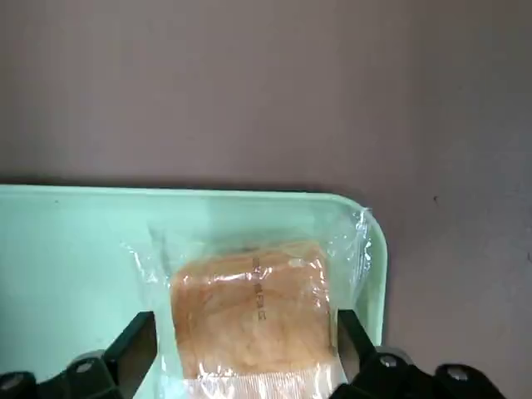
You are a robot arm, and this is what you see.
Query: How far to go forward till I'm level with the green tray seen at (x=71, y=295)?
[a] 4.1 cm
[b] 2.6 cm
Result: a
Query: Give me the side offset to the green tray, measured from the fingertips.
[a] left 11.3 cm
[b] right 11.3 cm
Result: a
